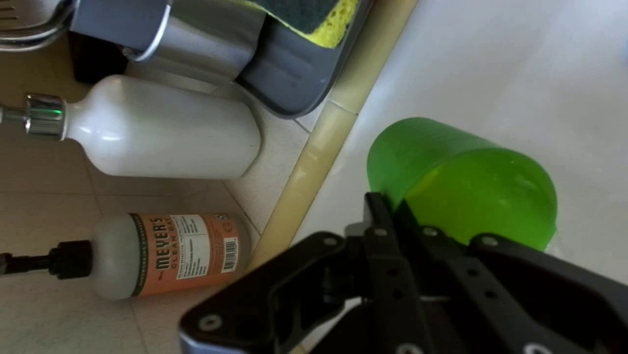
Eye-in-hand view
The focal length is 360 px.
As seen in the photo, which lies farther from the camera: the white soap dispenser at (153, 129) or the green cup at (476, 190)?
My answer is the white soap dispenser.

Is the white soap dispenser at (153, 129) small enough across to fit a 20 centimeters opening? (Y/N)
Y

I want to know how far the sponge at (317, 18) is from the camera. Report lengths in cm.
19.7 centimeters or so.

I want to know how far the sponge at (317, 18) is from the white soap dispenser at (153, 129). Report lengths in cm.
About 15.4 centimeters apart.

